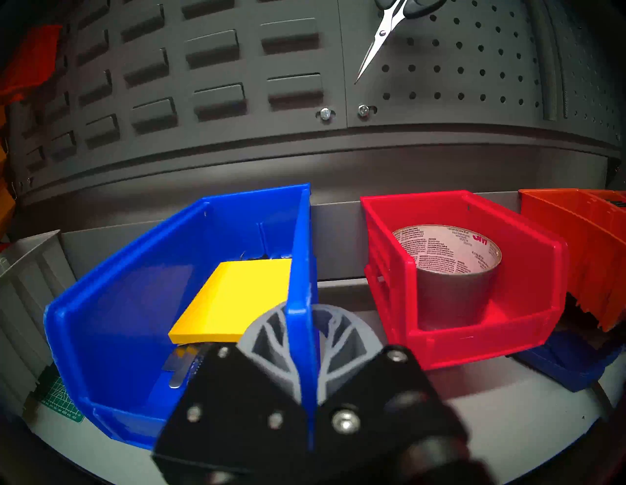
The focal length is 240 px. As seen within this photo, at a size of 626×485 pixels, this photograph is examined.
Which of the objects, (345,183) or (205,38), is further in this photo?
(345,183)

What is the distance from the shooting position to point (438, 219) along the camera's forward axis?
0.712 ft

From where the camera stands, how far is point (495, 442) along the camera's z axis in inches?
5.47

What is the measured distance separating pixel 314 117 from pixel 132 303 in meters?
0.208

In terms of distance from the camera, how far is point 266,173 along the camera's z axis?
34.2 centimetres

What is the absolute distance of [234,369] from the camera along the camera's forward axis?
0.066 meters

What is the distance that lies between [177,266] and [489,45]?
0.346 meters

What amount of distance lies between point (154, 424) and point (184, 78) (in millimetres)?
269

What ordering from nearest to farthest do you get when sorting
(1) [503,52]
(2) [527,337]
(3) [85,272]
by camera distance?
(2) [527,337] → (1) [503,52] → (3) [85,272]

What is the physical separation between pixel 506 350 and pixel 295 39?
0.287 meters

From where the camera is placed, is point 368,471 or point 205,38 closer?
point 368,471

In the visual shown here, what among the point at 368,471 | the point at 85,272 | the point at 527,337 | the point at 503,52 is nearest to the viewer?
the point at 368,471

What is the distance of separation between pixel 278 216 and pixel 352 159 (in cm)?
16.3

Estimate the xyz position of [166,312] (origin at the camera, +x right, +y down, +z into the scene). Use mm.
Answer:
(-90, 46, 143)

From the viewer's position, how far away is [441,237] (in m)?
0.202

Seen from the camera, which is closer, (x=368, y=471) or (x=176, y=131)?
(x=368, y=471)

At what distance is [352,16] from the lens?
181 millimetres

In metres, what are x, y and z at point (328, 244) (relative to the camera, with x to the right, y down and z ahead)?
(0.020, 0.004, 0.240)

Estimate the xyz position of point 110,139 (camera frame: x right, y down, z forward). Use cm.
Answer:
(-21.9, -11.1, 22.6)

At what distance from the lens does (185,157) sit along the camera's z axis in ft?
0.782

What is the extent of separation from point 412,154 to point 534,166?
23.0 centimetres

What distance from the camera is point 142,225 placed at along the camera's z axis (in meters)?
0.233

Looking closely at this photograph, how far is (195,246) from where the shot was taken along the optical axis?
0.617 feet
